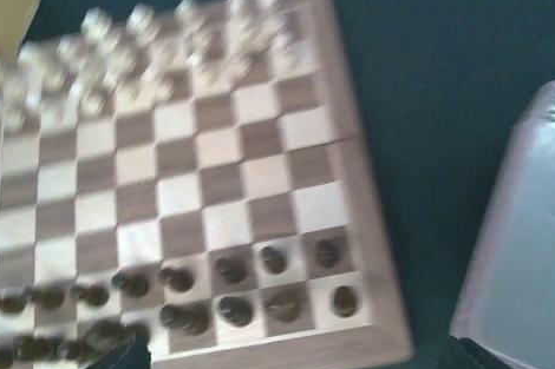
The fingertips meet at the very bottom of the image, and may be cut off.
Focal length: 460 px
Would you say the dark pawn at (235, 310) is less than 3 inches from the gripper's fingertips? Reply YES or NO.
NO
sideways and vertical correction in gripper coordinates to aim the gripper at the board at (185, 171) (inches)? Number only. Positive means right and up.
(-2.9, -1.9)
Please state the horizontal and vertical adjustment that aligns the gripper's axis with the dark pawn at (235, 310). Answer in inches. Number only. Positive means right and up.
(-1.3, -4.1)
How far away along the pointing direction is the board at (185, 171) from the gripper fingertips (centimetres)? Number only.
22.6
